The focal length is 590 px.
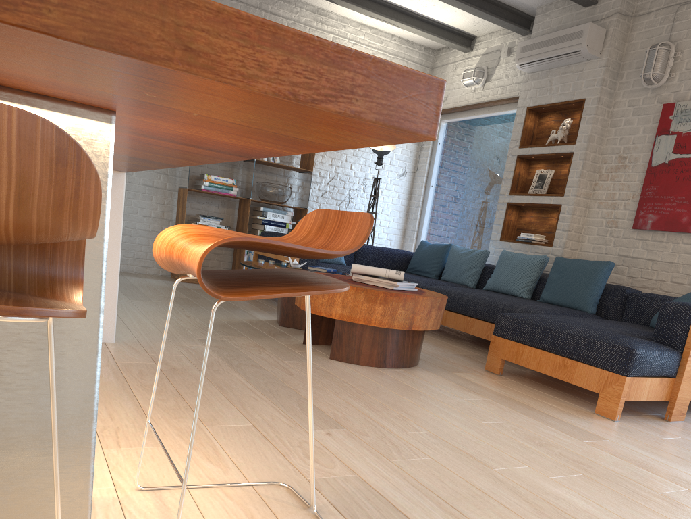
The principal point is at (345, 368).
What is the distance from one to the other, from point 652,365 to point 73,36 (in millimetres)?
3075

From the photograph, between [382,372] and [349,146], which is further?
[382,372]

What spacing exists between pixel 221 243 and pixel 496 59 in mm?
6243

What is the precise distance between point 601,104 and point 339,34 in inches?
122

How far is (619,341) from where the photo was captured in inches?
120

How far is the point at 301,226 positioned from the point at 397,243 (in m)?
6.26

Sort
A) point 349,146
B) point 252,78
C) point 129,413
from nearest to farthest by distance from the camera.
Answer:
point 252,78
point 349,146
point 129,413

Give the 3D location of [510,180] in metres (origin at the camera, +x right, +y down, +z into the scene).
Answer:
(1.61, -1.84, 5.75)

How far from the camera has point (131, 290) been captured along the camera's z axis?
16.1 feet

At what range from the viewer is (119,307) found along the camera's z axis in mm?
4047

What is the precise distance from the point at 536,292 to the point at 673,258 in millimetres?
1036

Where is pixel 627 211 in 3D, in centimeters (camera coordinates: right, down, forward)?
(232, -129, 483)

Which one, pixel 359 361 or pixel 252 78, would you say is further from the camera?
pixel 359 361

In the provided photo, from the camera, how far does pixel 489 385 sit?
11.2ft

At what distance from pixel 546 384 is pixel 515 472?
177 centimetres

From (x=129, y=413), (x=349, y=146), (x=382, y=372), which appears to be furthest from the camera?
(x=382, y=372)

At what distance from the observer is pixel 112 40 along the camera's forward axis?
1.83 ft

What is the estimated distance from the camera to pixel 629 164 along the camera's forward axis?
483cm

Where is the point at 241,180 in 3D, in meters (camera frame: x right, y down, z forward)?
(-1.13, -2.04, 6.38)

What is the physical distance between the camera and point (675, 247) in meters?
4.48

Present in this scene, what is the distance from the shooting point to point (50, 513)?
1043 millimetres

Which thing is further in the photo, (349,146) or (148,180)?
(148,180)

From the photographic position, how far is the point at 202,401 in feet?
7.56
